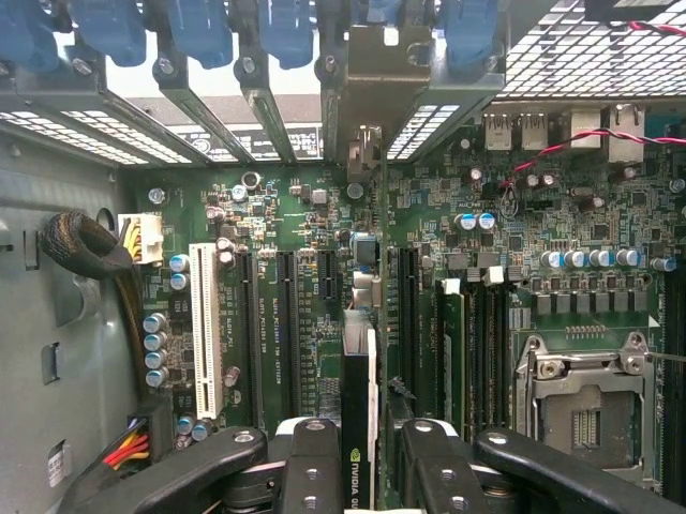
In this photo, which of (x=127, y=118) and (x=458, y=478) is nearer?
(x=458, y=478)

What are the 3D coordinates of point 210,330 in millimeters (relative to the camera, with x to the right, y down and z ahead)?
(-64, 34, 207)

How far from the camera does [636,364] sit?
22.2 centimetres

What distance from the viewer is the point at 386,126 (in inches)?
5.50

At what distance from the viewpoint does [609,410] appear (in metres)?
0.22

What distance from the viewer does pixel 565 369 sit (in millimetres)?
220

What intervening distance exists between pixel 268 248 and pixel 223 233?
2.4cm

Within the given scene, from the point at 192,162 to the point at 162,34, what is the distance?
0.11 m

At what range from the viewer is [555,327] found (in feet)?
0.73

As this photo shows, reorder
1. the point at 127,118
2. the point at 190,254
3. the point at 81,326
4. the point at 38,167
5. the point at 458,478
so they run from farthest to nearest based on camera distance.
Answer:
the point at 190,254 > the point at 81,326 > the point at 38,167 > the point at 127,118 > the point at 458,478

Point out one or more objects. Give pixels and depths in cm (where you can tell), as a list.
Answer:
- green motherboard (312, 214): 21.6 cm
- blue clips (289, 27): 9.5 cm
- gpu (360, 376)
- processor socket (590, 407): 22.3 cm

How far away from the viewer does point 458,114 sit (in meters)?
0.13

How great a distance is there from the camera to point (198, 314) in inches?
8.09

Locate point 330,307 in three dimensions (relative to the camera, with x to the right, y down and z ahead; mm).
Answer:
(-6, 24, 218)

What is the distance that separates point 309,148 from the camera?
19.8cm

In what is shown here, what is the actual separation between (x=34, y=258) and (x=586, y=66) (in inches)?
8.14

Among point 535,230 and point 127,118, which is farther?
point 535,230

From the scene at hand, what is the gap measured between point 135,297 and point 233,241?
0.181 feet
